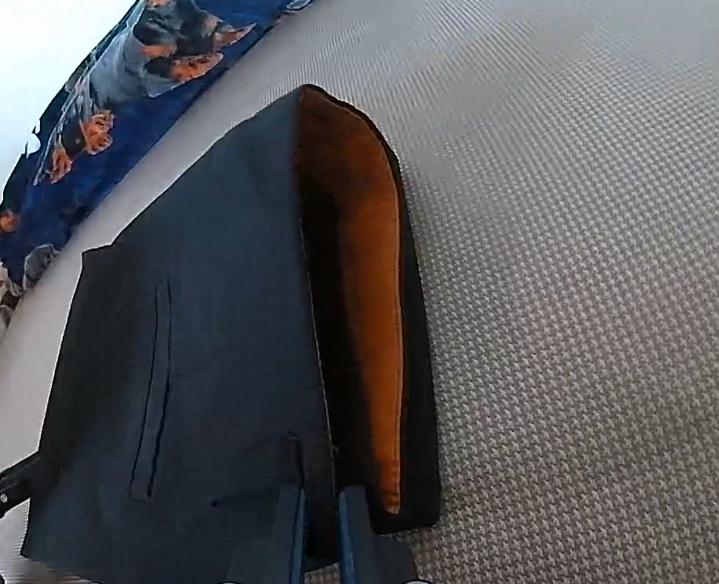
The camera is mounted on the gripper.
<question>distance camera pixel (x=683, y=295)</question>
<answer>about 11.7 centimetres</answer>
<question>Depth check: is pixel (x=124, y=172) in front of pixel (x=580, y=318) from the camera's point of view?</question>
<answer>no</answer>
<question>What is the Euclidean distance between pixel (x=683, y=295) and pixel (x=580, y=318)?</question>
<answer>about 3.4 centimetres</answer>
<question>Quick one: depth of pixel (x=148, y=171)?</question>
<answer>about 53.0 centimetres</answer>
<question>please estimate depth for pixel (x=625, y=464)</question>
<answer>about 10.6 centimetres</answer>
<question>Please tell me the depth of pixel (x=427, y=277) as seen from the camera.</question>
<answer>about 17.9 centimetres</answer>
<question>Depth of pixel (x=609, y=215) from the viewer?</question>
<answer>about 14.4 centimetres</answer>
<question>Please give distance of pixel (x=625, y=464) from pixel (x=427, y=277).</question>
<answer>about 9.8 centimetres</answer>
